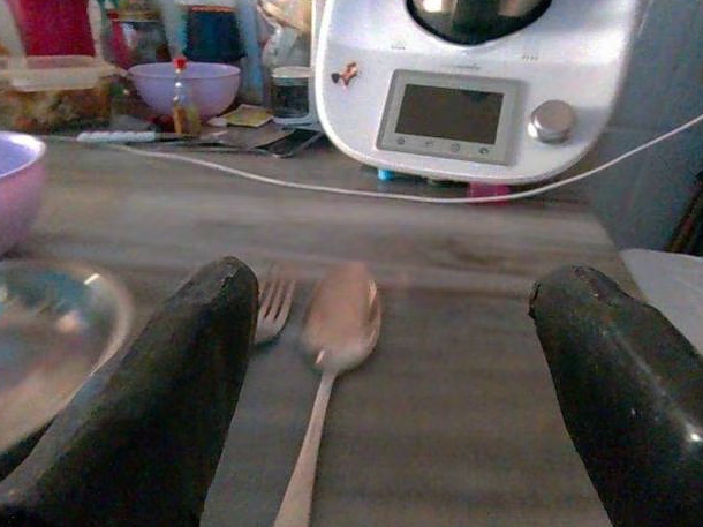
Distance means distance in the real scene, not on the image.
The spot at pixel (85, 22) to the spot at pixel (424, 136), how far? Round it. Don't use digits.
fifty-five centimetres
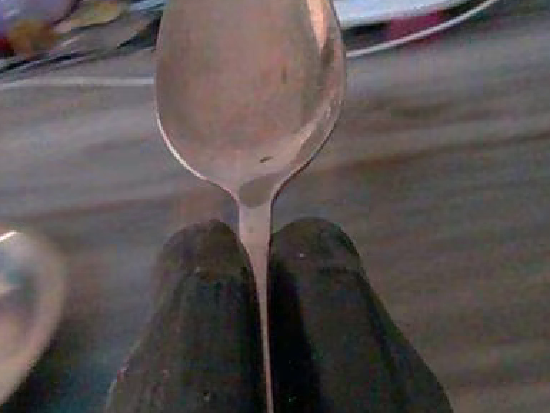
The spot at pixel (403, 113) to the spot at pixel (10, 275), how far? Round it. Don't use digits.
twenty-three centimetres
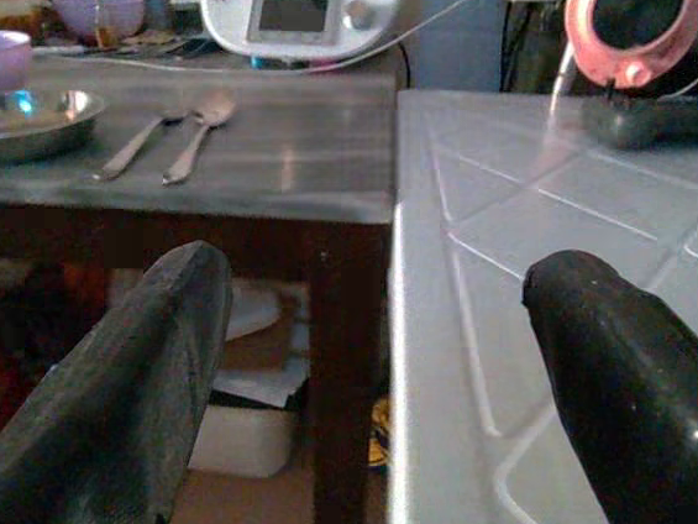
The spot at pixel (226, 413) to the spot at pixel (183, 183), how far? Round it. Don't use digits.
fifty-six centimetres
